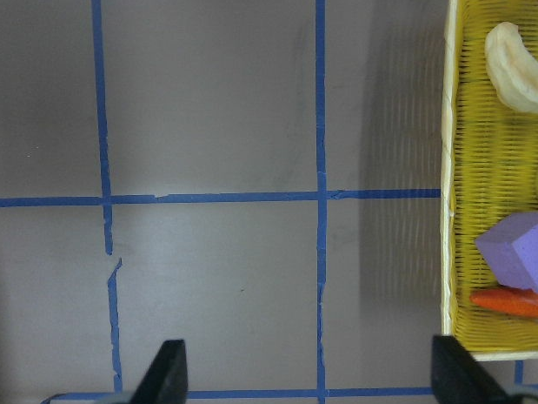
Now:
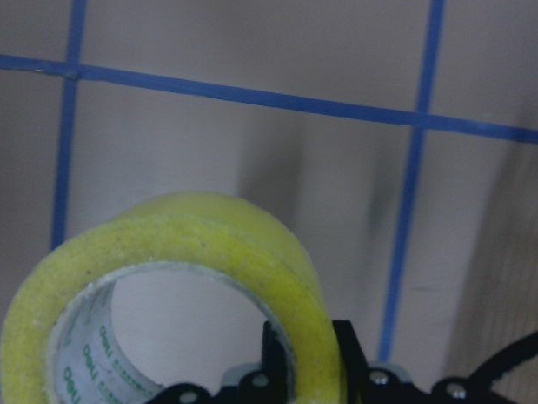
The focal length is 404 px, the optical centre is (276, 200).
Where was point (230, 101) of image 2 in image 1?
out of view
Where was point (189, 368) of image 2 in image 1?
[199, 165]
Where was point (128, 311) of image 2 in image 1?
[153, 133]
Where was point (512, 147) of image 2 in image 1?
out of view
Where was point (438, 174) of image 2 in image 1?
[337, 8]
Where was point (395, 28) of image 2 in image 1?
out of view
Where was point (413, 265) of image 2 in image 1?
[332, 72]
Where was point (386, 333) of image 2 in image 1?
[322, 120]
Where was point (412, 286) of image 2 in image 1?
[333, 86]
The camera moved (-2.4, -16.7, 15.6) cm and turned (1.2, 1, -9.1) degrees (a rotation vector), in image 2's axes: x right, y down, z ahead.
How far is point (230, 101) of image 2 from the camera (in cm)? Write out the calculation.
Same point in image 1: out of view, so can't triangulate
Depth ≈ 28.0 cm
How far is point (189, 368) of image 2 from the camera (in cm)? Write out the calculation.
Same point in image 1: (199, 165)
Lens distortion: small
Without the rotation = (199, 165) rotated by (-1.2, -1, 9.1) degrees = (198, 161)
Parallax in y = 161 − 368 = -207 px
Pixels from centre = 161 − 200 = -39 px
Depth = (focal length × move down − pixels from centre × move ahead) ÷ parallax = (404 × (-16.7) − (-39) × 15.6) ÷ (-207) = (-6746.8 − (-608.4)) ÷ (-207) = -6138.4 ÷ (-207) = 29.7 cm
